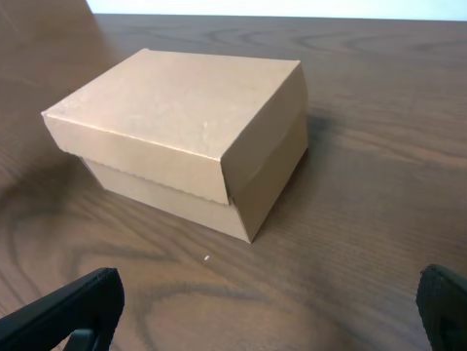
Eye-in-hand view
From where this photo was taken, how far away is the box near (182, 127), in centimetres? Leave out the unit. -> 22.8
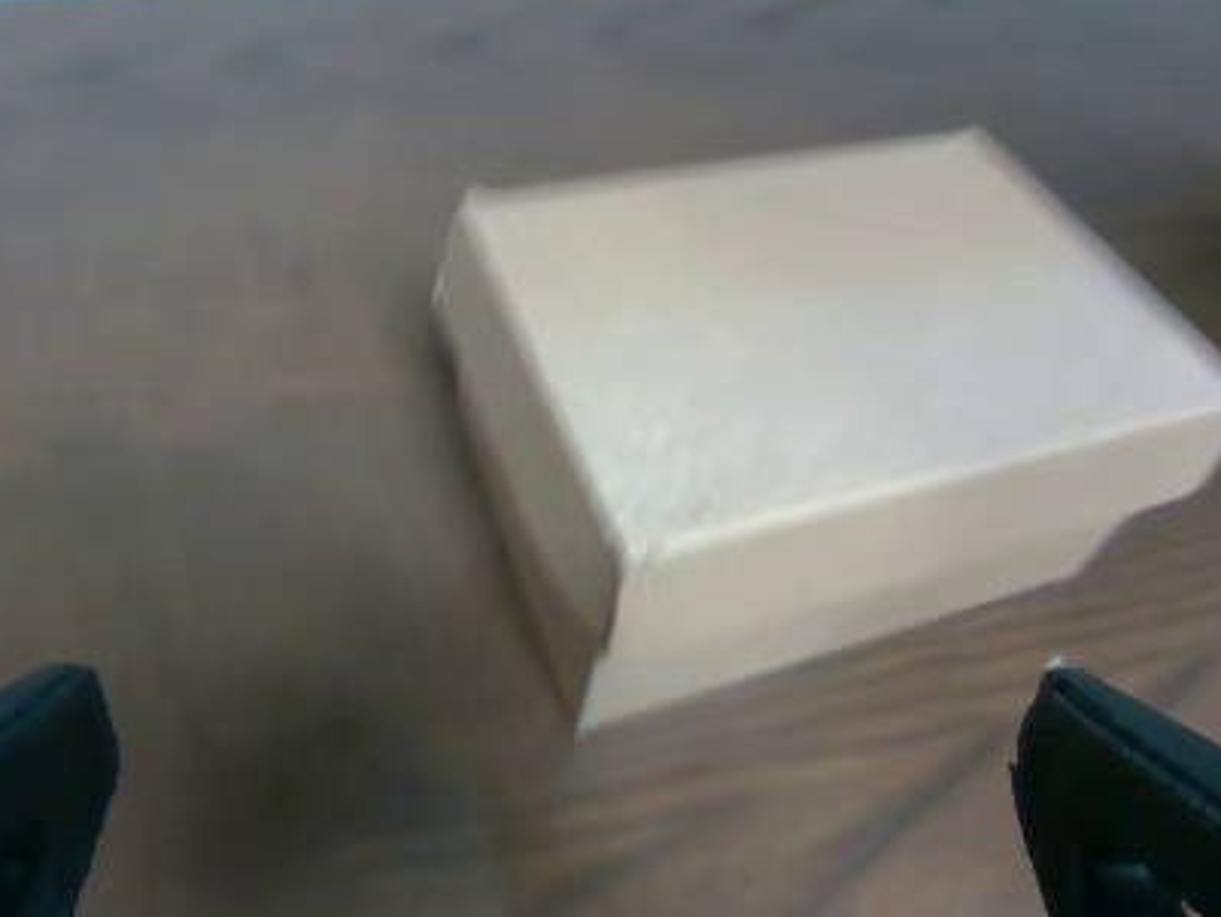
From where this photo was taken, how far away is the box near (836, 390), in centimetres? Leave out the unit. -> 26.0
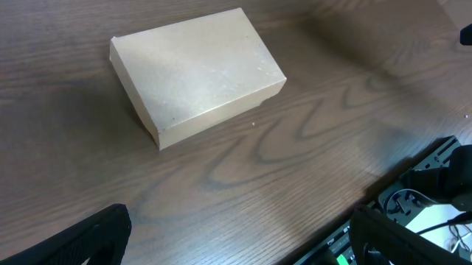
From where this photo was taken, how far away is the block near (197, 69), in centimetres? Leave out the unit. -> 31.1
